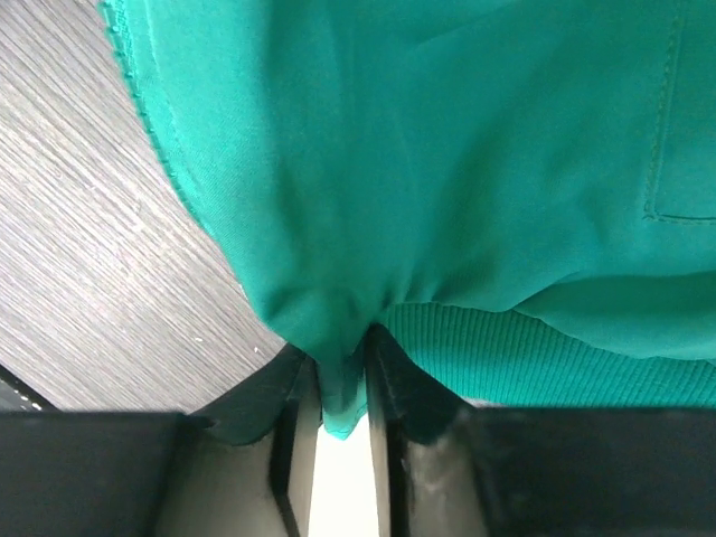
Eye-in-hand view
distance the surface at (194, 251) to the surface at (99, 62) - 6.2 cm
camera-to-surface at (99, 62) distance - 13.5 cm
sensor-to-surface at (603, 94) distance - 11.7 cm
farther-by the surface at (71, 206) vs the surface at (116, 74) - 2.9 cm
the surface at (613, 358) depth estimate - 14.7 cm
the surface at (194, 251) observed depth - 16.4 cm
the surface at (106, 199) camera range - 16.0 cm
